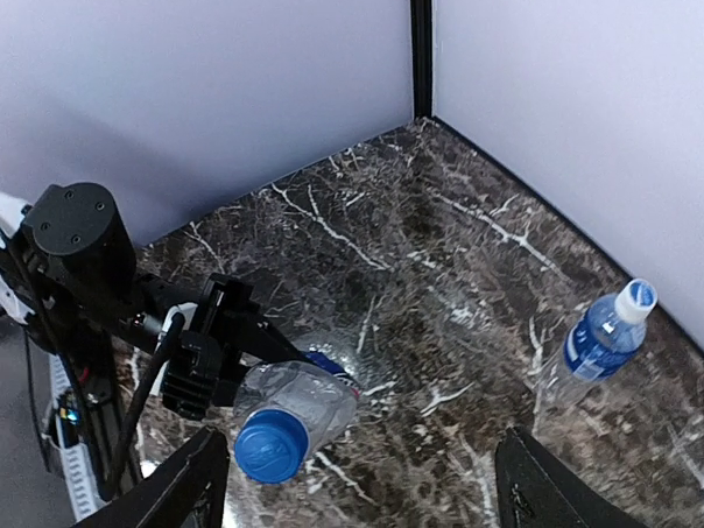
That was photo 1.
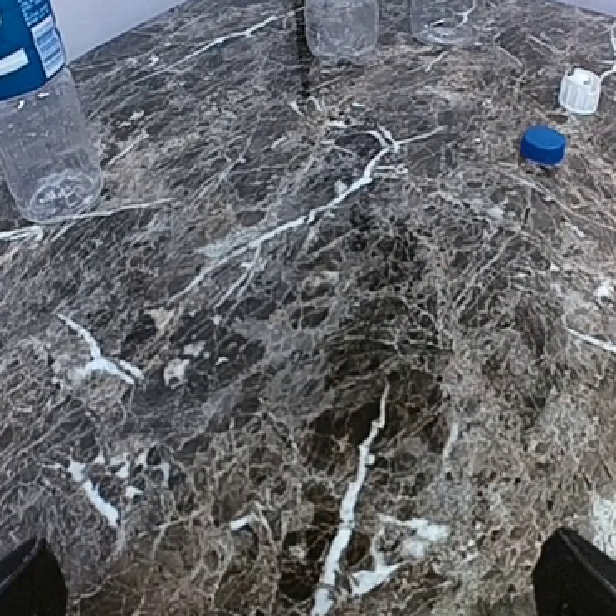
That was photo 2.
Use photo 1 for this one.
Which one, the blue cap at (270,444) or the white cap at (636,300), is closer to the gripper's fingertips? the blue cap
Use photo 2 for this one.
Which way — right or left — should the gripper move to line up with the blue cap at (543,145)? right
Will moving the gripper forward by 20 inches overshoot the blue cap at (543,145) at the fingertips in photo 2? yep
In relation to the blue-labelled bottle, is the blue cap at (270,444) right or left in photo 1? left
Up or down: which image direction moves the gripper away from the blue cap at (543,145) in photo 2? down
